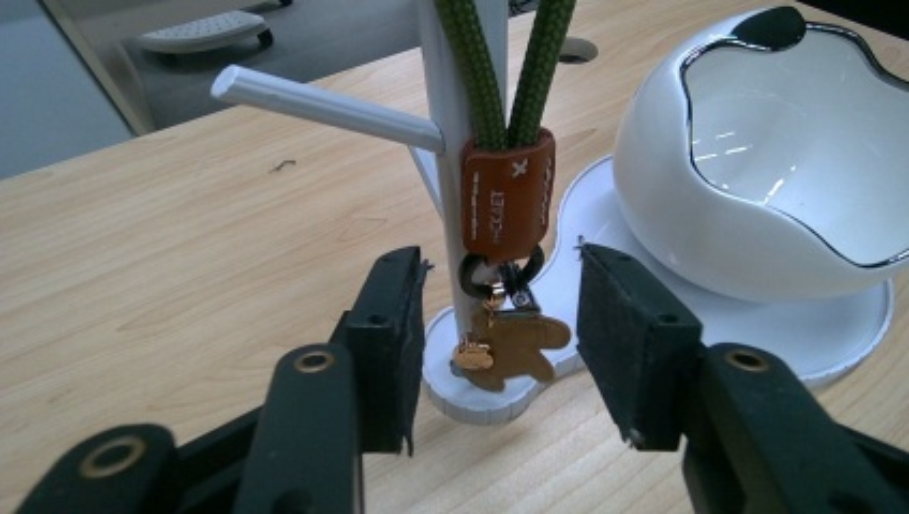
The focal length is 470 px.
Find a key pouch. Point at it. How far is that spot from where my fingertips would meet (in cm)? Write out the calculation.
Where the fingertips would meet: pixel (494, 288), depth ≈ 11.4 cm
Key pouch: pixel (507, 176), depth ≈ 10.5 cm
Ahead = object depth - fingertip depth = 10.5 - 11.4 = -0.9 cm
Right of the fingertips ≈ 0.2 cm
Down from the fingertips ≈ -2.6 cm
Straight-line distance = √(ahead² + right² + down²) = √((-0.9)² + 0.2² + (-2.6)²) = 2.8 cm
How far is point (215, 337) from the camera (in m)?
0.242
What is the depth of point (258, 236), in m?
0.286
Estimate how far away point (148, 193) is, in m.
0.316
